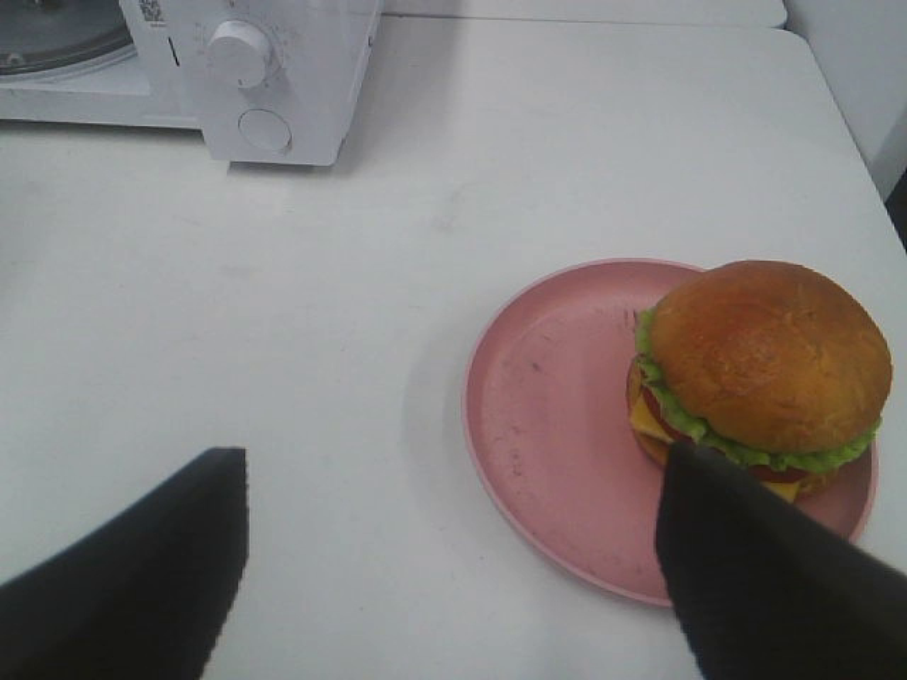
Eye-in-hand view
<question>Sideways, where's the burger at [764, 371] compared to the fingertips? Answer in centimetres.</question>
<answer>13.3 right</answer>
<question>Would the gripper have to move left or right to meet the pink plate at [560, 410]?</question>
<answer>right</answer>
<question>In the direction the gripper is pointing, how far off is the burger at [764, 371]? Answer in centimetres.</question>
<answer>16.3</answer>
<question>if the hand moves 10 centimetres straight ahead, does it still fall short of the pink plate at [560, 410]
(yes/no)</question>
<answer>yes</answer>
